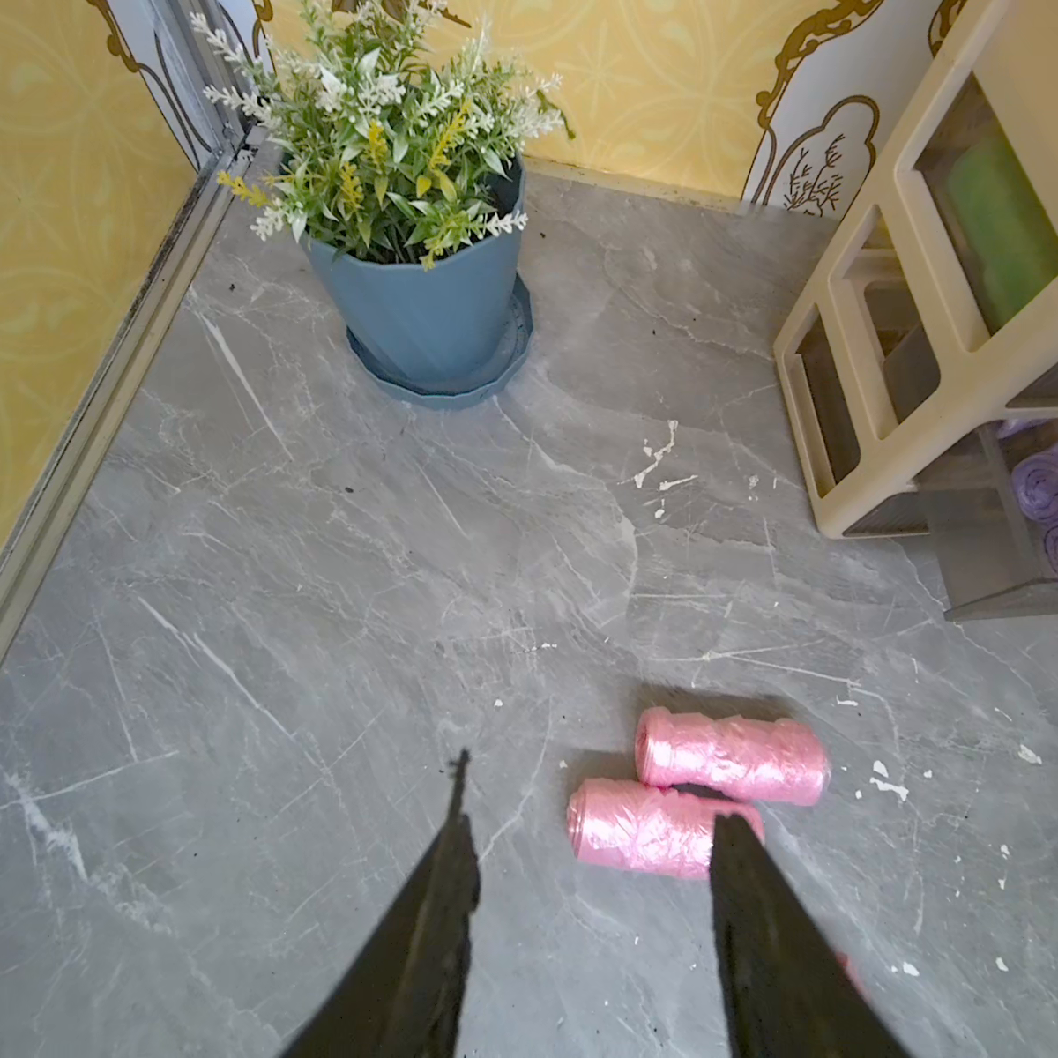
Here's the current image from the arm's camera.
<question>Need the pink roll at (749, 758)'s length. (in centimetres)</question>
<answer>Approx. 10.5 cm</answer>
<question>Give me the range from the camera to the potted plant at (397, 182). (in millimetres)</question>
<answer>Approx. 285 mm</answer>
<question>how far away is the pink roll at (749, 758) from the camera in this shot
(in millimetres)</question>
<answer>Approx. 321 mm</answer>
